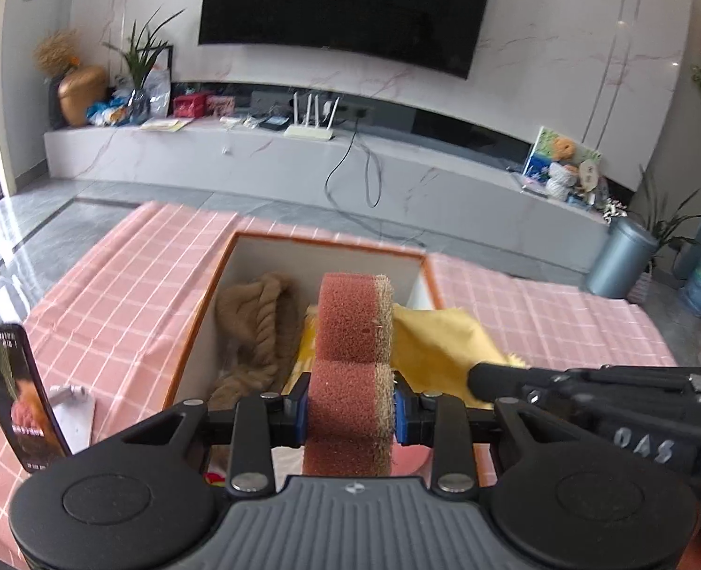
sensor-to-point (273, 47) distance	1.31 meters
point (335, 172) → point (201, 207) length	0.60 meters
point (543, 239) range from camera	1.47 meters
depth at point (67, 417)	0.25 meters
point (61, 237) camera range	1.11 meters
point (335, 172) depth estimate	1.41 meters
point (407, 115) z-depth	1.47 meters
